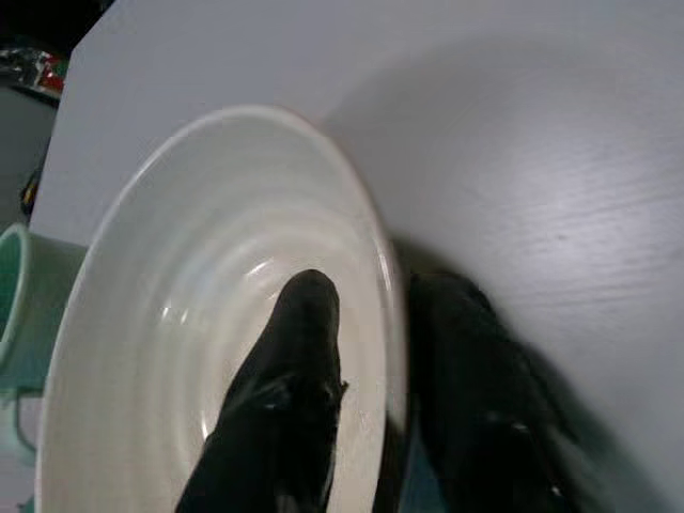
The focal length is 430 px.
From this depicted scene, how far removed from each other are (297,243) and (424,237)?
4.5cm

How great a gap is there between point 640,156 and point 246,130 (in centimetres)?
10.8

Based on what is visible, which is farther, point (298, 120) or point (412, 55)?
point (412, 55)

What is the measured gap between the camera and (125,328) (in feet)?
0.575

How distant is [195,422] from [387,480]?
0.125 meters

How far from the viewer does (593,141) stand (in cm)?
11.8

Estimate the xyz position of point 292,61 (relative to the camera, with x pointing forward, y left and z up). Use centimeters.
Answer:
(23.0, 2.6, 10.1)

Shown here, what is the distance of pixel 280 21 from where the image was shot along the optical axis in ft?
0.809

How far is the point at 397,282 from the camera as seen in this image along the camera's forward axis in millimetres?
81

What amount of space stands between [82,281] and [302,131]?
0.396 feet

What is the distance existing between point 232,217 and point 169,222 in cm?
2.6

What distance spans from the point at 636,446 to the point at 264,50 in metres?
0.249

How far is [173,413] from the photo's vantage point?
173mm

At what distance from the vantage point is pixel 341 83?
7.81 inches

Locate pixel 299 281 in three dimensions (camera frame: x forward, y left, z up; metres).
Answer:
(0.086, 0.008, -0.006)

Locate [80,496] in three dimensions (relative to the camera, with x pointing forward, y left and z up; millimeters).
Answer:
(152, 92, -86)

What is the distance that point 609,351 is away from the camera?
104mm

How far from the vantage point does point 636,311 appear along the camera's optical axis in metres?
0.102

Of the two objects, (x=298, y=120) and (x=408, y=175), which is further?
(x=408, y=175)

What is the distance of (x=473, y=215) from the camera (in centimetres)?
13.6
